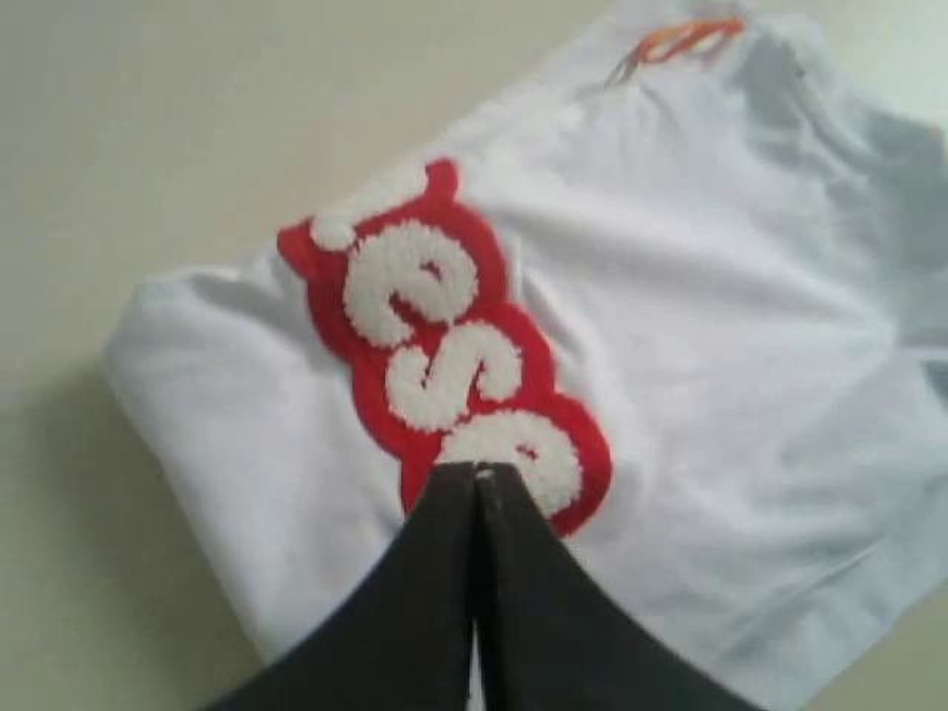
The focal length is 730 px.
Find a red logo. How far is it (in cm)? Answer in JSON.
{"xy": [449, 362], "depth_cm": 25.3}
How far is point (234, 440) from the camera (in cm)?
23.5
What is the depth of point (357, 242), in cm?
24.6
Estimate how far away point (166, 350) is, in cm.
24.0
